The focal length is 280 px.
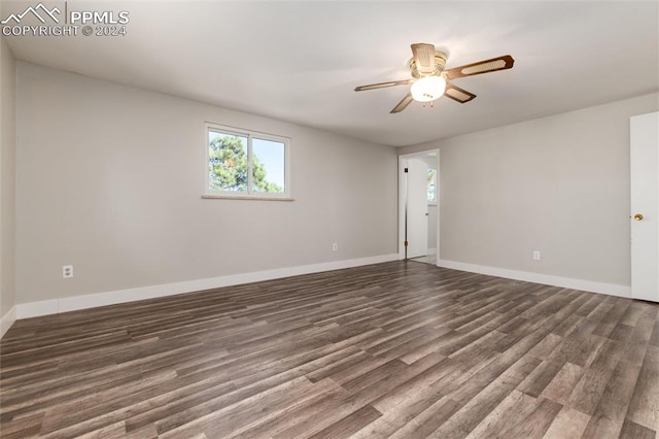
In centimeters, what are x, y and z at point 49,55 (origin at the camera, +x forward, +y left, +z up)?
(253, 255, 150)

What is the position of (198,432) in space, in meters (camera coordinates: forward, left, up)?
(1.27, 0.60, -0.97)

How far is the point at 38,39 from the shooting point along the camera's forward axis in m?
2.30

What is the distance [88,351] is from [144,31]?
2471 millimetres

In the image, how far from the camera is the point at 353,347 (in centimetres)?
208

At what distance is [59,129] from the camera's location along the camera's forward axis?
2816 millimetres

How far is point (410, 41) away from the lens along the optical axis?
7.45 ft

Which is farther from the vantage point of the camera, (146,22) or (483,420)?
(146,22)

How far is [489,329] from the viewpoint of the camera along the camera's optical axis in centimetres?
243

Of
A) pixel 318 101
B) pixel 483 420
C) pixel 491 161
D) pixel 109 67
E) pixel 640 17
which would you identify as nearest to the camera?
pixel 483 420

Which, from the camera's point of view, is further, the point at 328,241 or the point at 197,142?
the point at 328,241

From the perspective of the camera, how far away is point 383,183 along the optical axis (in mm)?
5883

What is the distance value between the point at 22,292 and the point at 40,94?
1.93 meters

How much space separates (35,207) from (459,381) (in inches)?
156

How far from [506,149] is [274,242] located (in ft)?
13.1

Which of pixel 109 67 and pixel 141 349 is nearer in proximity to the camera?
pixel 141 349

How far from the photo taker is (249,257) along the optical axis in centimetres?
405

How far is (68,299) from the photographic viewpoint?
9.34ft

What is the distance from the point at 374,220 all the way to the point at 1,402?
200 inches

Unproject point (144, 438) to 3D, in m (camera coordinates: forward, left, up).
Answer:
(1.23, 0.82, -0.97)

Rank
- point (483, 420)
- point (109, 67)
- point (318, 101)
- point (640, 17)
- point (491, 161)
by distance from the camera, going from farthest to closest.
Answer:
1. point (491, 161)
2. point (318, 101)
3. point (109, 67)
4. point (640, 17)
5. point (483, 420)

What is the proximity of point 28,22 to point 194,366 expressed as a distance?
289 centimetres

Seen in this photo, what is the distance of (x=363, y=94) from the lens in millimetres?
3301
